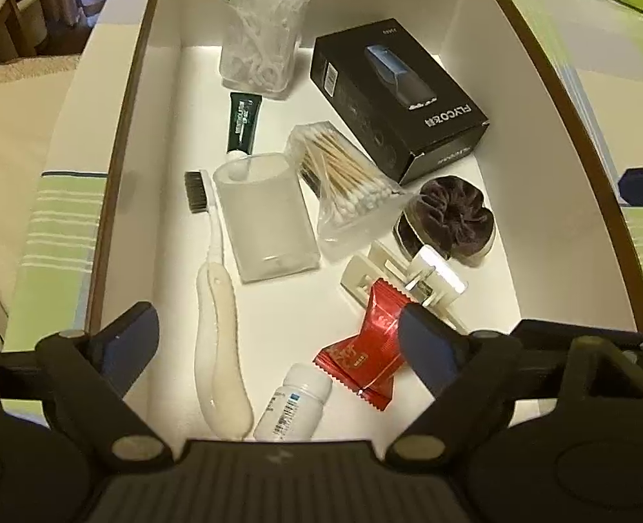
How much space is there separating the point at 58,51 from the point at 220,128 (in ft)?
4.598

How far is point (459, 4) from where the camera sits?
0.354m

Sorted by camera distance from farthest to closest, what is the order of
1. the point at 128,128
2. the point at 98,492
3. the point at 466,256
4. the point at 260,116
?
the point at 260,116 > the point at 466,256 > the point at 128,128 > the point at 98,492

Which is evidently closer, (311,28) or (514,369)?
(514,369)

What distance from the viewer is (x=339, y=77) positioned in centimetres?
33.6

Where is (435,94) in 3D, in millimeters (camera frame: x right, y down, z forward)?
(84, -118, 327)

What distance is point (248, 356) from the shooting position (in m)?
0.276

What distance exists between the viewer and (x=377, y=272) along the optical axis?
0.927 feet

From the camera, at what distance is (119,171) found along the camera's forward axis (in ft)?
0.629

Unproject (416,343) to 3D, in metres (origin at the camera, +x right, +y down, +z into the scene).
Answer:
(0.028, 0.025, 0.139)

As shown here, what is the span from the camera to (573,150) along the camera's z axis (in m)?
0.243

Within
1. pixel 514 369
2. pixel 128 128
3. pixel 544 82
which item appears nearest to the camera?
pixel 514 369

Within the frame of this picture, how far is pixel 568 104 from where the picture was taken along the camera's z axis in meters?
0.245

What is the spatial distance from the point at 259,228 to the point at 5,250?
0.466 meters

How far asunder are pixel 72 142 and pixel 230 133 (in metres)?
0.123

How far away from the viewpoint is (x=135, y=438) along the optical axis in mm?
64

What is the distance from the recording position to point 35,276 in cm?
27.4

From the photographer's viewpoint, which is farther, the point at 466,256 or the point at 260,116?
the point at 260,116

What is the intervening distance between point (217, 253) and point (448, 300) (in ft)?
0.471

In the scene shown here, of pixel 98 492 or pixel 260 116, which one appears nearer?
pixel 98 492

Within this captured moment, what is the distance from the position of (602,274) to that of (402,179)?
0.507 feet

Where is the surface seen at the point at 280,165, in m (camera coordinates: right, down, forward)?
(-0.029, -0.067, 0.330)

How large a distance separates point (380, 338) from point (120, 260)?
0.132 m
